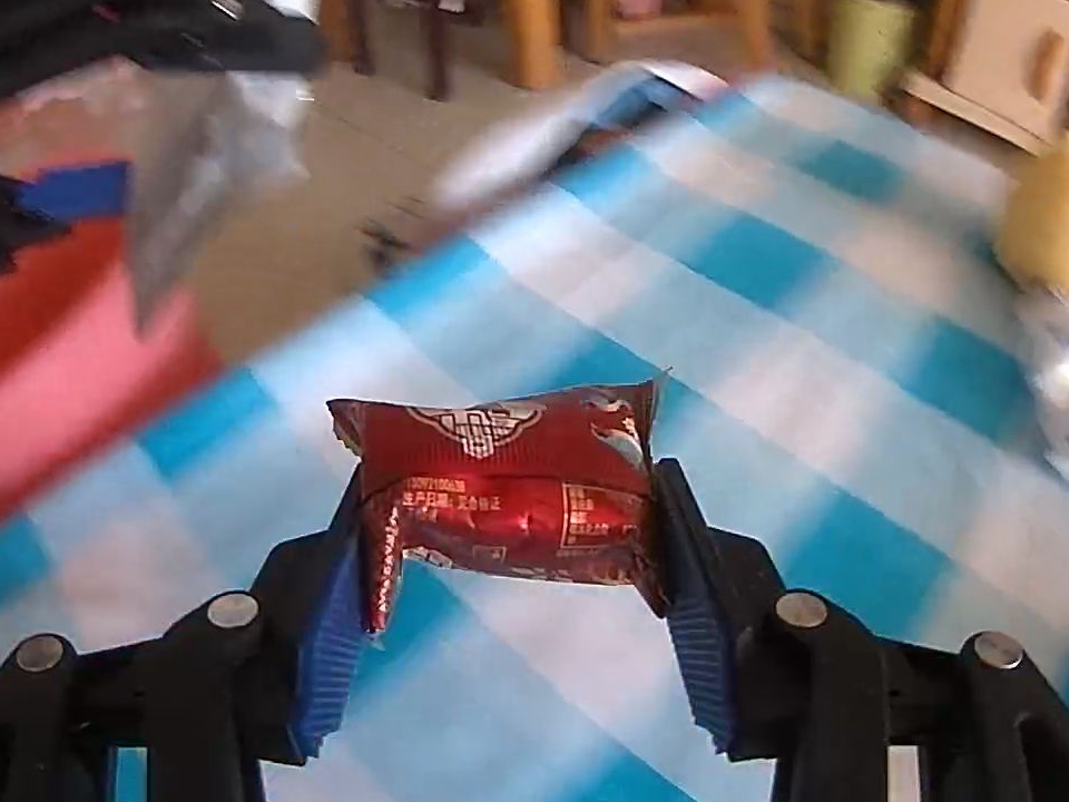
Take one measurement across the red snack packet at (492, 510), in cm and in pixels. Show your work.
Physical size ~ 4.7 cm
Opposite edges: (353, 519), (653, 500)
Size in pixels = sqrt((653 - 353)**2 + (519 - 500)**2) = 301 px
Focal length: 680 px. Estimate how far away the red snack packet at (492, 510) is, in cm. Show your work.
Depth = focal length * physical size / size in pixels = 680 * 4.7 / 301 = 10.6 cm
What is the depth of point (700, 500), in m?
0.210
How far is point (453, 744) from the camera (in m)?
0.158
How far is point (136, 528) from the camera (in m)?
0.210
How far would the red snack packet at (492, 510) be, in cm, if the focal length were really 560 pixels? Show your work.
Depth = focal length * physical size / size in pixels = 560 * 4.7 / 301 = 8.7 cm
